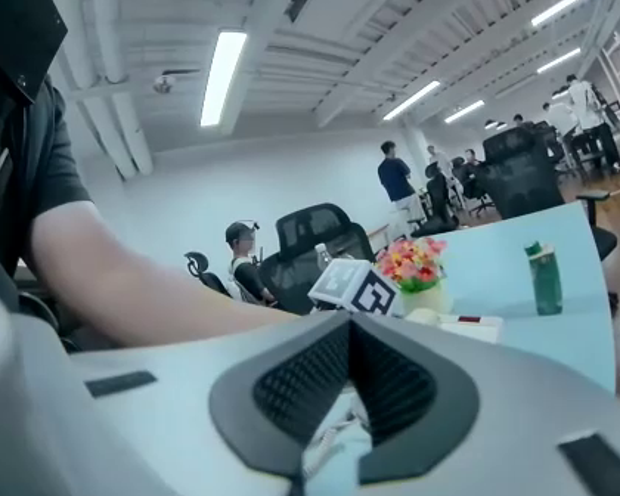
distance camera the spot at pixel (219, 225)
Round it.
2.8 m
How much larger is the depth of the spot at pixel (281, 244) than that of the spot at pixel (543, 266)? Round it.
0.6 m
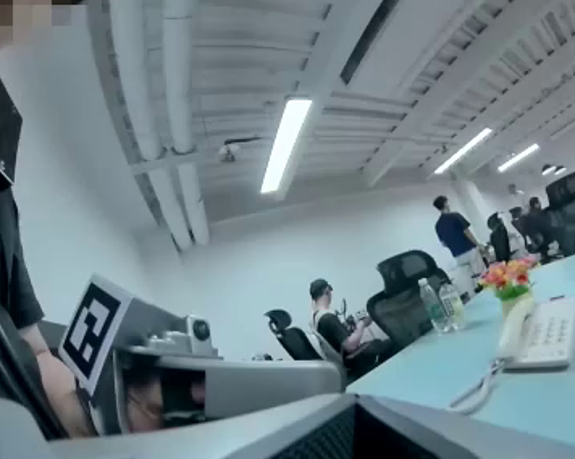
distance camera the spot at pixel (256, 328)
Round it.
2.8 m
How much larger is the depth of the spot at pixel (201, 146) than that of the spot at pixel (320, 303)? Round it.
0.8 m
